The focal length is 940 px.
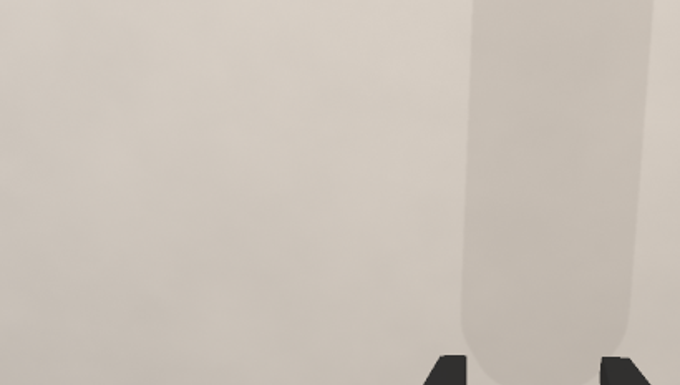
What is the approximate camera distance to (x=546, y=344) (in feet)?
1.31

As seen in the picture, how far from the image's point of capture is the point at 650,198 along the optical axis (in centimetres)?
35.6

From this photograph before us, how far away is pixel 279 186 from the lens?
1.229 feet

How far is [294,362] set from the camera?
0.42 metres
